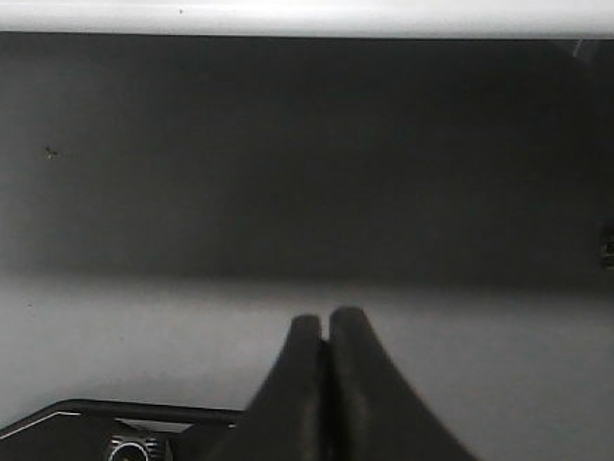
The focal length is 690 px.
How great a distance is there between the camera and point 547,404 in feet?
3.345

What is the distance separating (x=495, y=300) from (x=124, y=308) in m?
0.573

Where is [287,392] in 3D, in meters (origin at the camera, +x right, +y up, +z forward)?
(-0.002, -0.020, 0.089)

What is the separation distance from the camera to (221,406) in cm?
106.3

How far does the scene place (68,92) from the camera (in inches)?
46.42

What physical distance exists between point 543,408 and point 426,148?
42.4 cm

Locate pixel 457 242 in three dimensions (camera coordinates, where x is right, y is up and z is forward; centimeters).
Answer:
(23.4, -1.8, 107.9)

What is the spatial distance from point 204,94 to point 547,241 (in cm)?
60.1

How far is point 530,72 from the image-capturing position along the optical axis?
1.117 m

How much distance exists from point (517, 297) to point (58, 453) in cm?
67.9

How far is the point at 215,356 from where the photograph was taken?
107.9cm

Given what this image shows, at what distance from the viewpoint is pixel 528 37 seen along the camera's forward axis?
1.239 ft

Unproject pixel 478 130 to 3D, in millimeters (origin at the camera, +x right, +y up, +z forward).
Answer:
(277, 162, 1106)

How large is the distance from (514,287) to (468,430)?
0.722 ft

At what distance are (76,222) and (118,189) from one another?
0.085 m

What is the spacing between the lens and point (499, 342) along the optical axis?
104.3 cm

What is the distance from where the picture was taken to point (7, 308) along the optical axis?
112.1cm

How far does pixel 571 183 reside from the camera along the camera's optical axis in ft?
3.540
